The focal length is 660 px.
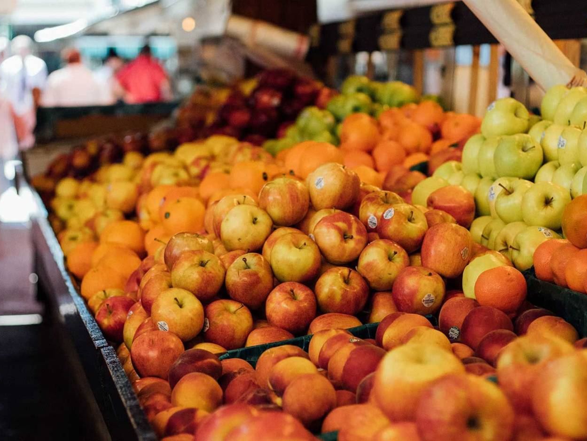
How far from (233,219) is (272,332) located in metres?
0.45

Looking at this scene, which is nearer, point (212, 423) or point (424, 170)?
point (212, 423)

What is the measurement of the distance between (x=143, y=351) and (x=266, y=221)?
61 cm

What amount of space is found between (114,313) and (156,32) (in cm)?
826

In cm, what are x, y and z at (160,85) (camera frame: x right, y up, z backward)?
(-218, 221, -1072)

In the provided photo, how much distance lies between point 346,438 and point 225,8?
4.54m

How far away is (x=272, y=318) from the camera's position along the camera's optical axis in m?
1.89

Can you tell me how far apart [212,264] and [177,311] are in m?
0.20

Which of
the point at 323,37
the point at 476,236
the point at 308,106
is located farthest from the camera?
the point at 323,37

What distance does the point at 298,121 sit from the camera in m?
4.16

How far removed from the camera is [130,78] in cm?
1043

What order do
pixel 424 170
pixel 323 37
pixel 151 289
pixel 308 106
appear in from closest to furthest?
pixel 151 289 → pixel 424 170 → pixel 308 106 → pixel 323 37

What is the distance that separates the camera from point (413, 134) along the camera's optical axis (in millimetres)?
3442

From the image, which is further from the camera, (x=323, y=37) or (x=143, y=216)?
(x=323, y=37)

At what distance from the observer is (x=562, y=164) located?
2.26m

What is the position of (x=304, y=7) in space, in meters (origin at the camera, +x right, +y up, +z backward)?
(0.10, 1.93, -5.96)

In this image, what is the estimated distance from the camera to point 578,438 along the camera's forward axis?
3.08ft

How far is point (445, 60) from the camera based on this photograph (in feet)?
14.2

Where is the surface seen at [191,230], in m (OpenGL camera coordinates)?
(-0.42, -0.04, -2.71)

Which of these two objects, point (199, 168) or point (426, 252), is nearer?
point (426, 252)

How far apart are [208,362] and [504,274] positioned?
83cm

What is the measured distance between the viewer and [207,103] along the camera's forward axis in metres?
5.47

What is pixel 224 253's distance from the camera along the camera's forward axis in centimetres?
216
